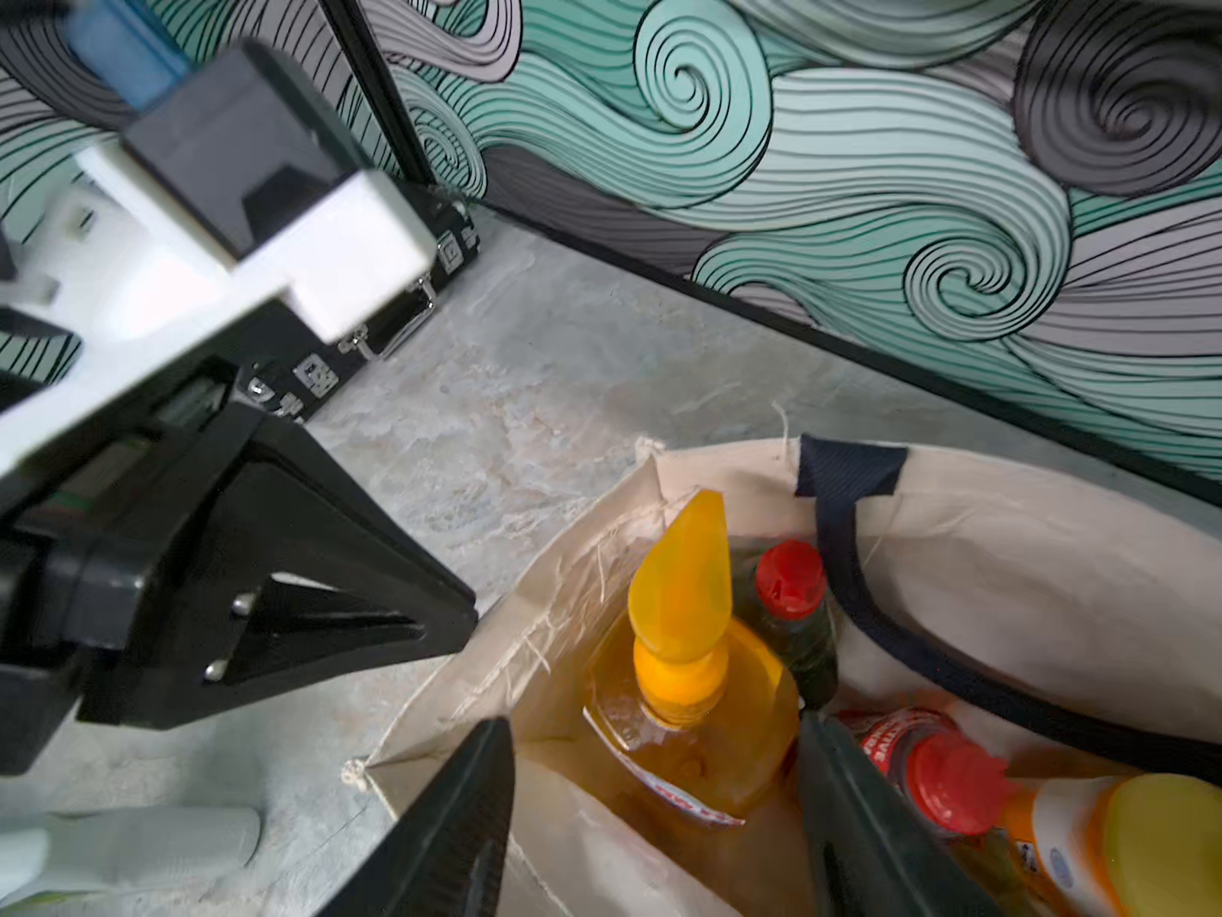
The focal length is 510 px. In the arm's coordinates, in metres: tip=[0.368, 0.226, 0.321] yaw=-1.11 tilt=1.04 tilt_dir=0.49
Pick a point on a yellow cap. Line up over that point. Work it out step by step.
Yellow cap: pixel (690, 638)
Spot straight below the gripper: (666, 784)
Error right in the image ≈ 0.010 m
Error up in the image ≈ 0.034 m
Image right, in the arm's axes = (cos(yaw), sin(yaw)) = (cos(-1.11), sin(-1.11)) = (0.445, -0.896)
Image up, in the arm's axes = (-sin(yaw), cos(yaw)) = (0.896, 0.445)
Move = error right · image right + error up · image up = 0.010 · (0.445, -0.896) + 0.034 · (0.896, 0.445) = (0.035, 0.006) m
Goal = tip + move = (0.368, 0.226) + (0.035, 0.006) = (0.403, 0.232) m
Length of the move = √(0.035² + 0.006²) = 0.036 m
Lined up before the move (within 0.02 m)? 0.036 ≥ 0.02, so no
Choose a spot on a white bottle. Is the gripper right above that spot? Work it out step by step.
White bottle: pixel (160, 845)
Spot straight below the gripper: (666, 784)
Error right in the image ≈ -0.304 m
Error up in the image ≈ -0.025 m
Image right, in the arm's axes = (cos(yaw), sin(yaw)) = (cos(-1.11), sin(-1.11)) = (0.445, -0.896)
Image up, in the arm's axes = (-sin(yaw), cos(yaw)) = (0.896, 0.445)
Move = error right · image right + error up · image up = -0.304 · (0.445, -0.896) + (-0.025) · (0.896, 0.445) = (-0.158, 0.261) m
Goal = tip + move = (0.368, 0.226) + (-0.158, 0.261) = (0.210, 0.487) m
Length of the move = √((-0.158)² + 0.261²) = 0.305 m
Lined up (within 0.02 m)? 0.305 ≥ 0.02, so no
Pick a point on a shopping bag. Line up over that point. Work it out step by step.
Shopping bag: pixel (1087, 625)
Spot straight below the gripper: (666, 784)
Error right in the image ≈ 0.173 m
Error up in the image ≈ 0.051 m
Image right, in the arm's axes = (cos(yaw), sin(yaw)) = (cos(-1.11), sin(-1.11)) = (0.445, -0.896)
Image up, in the arm's axes = (-sin(yaw), cos(yaw)) = (0.896, 0.445)
Move = error right · image right + error up · image up = 0.173 · (0.445, -0.896) + 0.051 · (0.896, 0.445) = (0.123, -0.132) m
Goal = tip + move = (0.368, 0.226) + (0.123, -0.132) = (0.491, 0.094) m
Length of the move = √(0.123² + (-0.132)²) = 0.180 m
Lined up before the move (within 0.02 m)? 0.180 ≥ 0.02, so no
